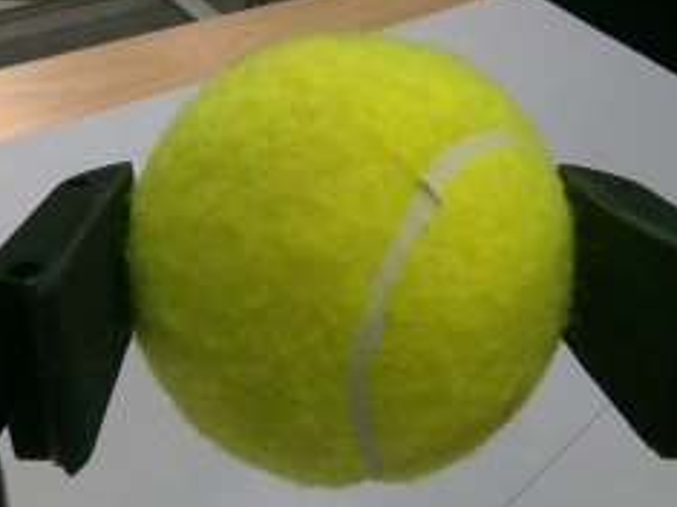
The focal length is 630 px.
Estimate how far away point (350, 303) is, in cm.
6.4
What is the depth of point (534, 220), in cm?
7.1
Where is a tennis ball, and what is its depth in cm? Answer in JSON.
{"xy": [350, 240], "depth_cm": 6.3}
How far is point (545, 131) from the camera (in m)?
0.434
